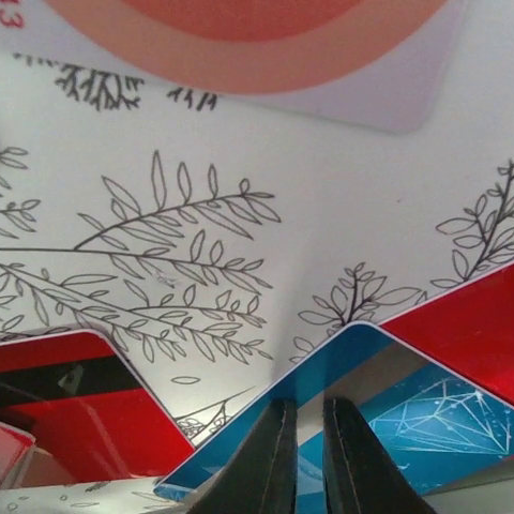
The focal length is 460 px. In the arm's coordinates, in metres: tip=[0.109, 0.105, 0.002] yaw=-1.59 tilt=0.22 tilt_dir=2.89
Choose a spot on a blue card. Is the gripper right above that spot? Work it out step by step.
Blue card: pixel (448, 428)
Going straight down, the gripper lands at: (316, 418)
Error right in the image: about 0.028 m
Error up in the image: about -0.002 m
Image right, in the arm's axes = (cos(yaw), sin(yaw)) = (cos(-1.59), sin(-1.59)) = (-0.019, -1.000)
Image up, in the arm's axes = (-sin(yaw), cos(yaw)) = (1.000, -0.019)
Move = error right * image right + error up * image up = 0.028 * (-0.019, -1.000) + (-0.002) * (1.000, -0.019) = (-0.003, -0.028) m
Goal = tip + move = (0.109, 0.105) + (-0.003, -0.028) = (0.106, 0.077) m
Length of the move = sqrt((-0.003)^2 + (-0.028)^2) = 0.028 m
Lined up (within 0.02 m)? 0.028 >= 0.02, so no
